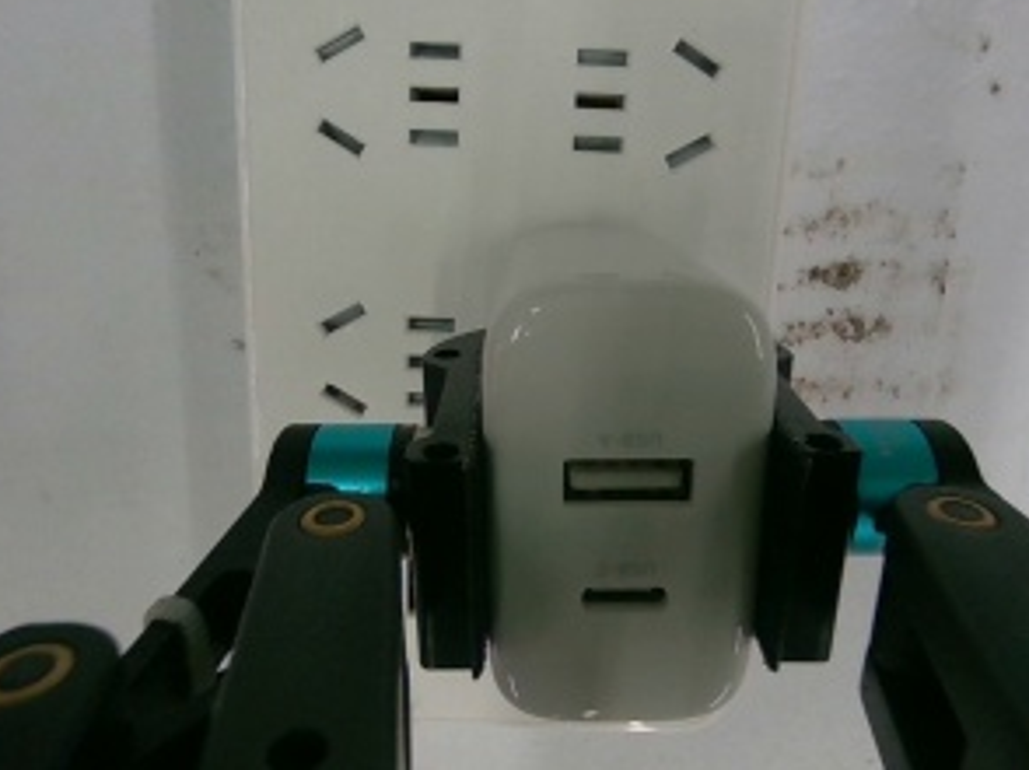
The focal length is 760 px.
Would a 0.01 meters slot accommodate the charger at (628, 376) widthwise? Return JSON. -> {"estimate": false}
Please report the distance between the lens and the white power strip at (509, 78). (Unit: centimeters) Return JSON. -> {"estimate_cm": 11.5}
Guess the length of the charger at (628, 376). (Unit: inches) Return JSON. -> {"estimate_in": 2.7}
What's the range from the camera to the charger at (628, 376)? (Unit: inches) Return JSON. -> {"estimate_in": 3.1}
